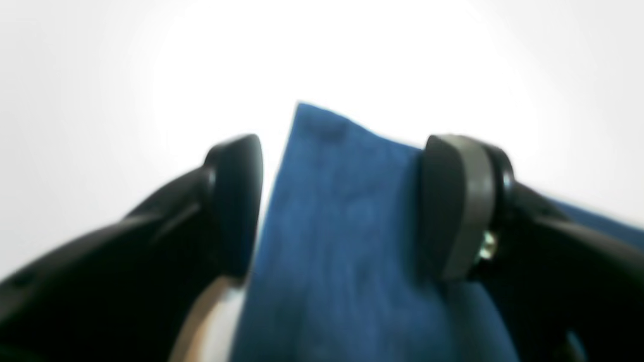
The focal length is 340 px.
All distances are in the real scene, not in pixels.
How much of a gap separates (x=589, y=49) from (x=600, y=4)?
0.087 feet

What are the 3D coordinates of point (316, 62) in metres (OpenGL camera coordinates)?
(-0.002, 0.046, -0.135)

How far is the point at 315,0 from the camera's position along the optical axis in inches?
5.53

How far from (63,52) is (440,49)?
14.3 centimetres

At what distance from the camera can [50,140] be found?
123 millimetres

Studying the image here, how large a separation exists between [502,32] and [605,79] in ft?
0.166

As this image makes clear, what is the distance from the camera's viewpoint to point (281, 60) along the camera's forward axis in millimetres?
134

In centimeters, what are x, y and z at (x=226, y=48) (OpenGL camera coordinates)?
(-3.6, 5.1, -13.4)

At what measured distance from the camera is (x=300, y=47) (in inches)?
5.35

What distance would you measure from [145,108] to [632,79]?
20.3cm

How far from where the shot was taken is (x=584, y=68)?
0.465 ft

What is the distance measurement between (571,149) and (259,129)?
12.6 centimetres

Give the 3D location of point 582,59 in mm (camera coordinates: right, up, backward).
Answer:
(115, 54, -143)

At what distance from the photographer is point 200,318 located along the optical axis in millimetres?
108

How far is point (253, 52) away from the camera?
134mm

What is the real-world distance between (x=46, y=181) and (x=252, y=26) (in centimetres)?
9.0

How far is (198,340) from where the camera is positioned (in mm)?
108

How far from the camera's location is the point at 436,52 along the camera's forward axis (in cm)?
13.9
